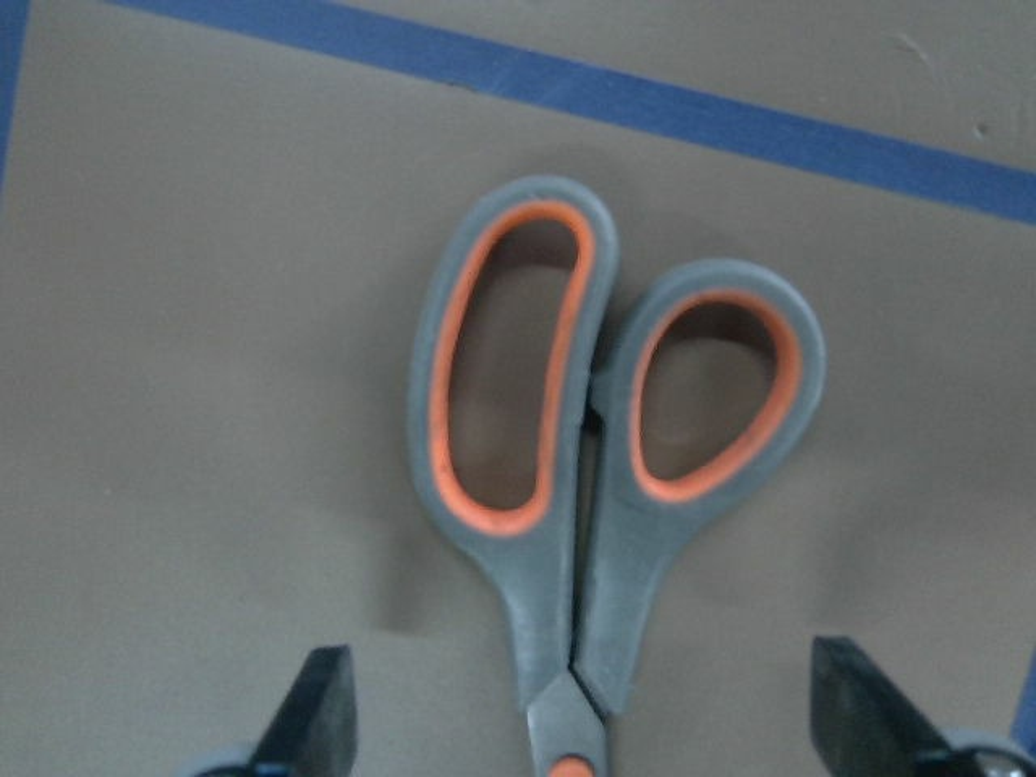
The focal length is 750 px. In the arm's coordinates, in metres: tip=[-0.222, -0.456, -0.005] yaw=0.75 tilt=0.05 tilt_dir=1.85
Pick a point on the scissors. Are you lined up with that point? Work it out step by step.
Scissors: at (573, 662)
Going straight down, the gripper lands at: (577, 661)
Gap right in the picture: about 0.000 m
Gap up in the picture: about 0.000 m
Picture right, in the arm's axes = (cos(yaw), sin(yaw)) = (cos(0.75), sin(0.75)) = (0.732, 0.682)
Picture up, in the arm's axes = (-sin(yaw), cos(yaw)) = (-0.682, 0.732)
Move = gap right * picture right + gap up * picture up = 0.000 * (0.732, 0.682) + 0.000 * (-0.682, 0.732) = (0.000, 0.000) m
Goal = tip + move = (-0.222, -0.456) + (0.000, 0.000) = (-0.222, -0.456) m
Distance to move = sqrt(0.000^2 + 0.000^2) = 0.000 m
Lined up (within 0.02 m)? 0.000 < 0.02, so yes
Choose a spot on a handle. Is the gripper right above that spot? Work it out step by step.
Handle: at (523, 546)
Going straight down, the gripper lands at: (577, 661)
Gap right in the picture: about -0.011 m
Gap up in the picture: about 0.027 m
Picture right, in the arm's axes = (cos(yaw), sin(yaw)) = (cos(0.75), sin(0.75)) = (0.732, 0.682)
Picture up, in the arm's axes = (-sin(yaw), cos(yaw)) = (-0.682, 0.732)
Move = gap right * picture right + gap up * picture up = -0.011 * (0.732, 0.682) + 0.027 * (-0.682, 0.732) = (-0.026, 0.012) m
Goal = tip + move = (-0.222, -0.456) + (-0.026, 0.012) = (-0.248, -0.444) m
Distance to move = sqrt((-0.026)^2 + 0.012^2) = 0.029 m
Lined up (within 0.02 m)? 0.029 >= 0.02, so no
